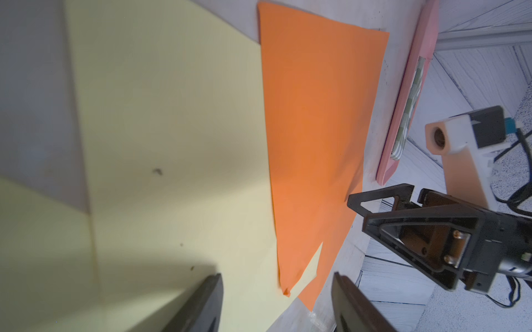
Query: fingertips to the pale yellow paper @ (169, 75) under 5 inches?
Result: Yes
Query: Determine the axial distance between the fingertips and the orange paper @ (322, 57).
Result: Along where the gripper points, the separation between its tips and the orange paper @ (322, 57) is 6.8 centimetres.
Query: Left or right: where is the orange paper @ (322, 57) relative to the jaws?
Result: In this image, the orange paper @ (322, 57) sits on the gripper's right.
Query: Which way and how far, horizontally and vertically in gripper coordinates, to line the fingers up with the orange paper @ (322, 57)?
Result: To center the orange paper @ (322, 57) on the tool axis, the gripper moves 3.0 centimetres to the right and 9.7 centimetres up.
